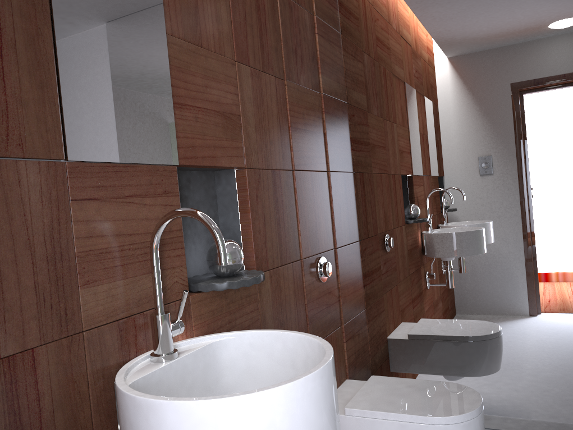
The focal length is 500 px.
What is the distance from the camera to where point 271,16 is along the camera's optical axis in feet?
5.58

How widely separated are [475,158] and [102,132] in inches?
61.7

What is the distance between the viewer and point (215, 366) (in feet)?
3.74

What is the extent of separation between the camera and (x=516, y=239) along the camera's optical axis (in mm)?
2008

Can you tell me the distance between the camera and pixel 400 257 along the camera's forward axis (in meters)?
2.23

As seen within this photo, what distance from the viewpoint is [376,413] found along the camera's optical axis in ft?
5.45

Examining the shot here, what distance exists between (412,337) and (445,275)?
1.05 feet

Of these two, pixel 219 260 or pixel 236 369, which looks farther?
pixel 236 369

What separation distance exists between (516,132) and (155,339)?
163cm

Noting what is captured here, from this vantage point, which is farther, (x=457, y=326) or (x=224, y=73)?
(x=457, y=326)

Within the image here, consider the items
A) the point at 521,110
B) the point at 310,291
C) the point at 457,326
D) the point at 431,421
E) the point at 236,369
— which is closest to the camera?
the point at 236,369

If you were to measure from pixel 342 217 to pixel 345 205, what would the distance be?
0.07 metres

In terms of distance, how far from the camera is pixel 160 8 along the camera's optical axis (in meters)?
1.18

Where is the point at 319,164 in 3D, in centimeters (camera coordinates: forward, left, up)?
(196, -13, 20)

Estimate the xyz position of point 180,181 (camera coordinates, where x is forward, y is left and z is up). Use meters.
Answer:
(1.39, 0.29, 0.09)

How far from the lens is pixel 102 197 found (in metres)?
0.99

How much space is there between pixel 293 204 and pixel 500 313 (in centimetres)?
102

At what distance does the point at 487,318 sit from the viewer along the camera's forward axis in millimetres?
2074

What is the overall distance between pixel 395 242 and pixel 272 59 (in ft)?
3.30

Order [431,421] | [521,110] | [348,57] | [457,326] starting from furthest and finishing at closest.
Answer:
[348,57] > [457,326] > [521,110] > [431,421]

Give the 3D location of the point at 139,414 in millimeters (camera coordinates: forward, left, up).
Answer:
(804, 238, -321)

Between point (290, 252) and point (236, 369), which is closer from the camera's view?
point (236, 369)

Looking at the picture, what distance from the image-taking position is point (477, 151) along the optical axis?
2.05m
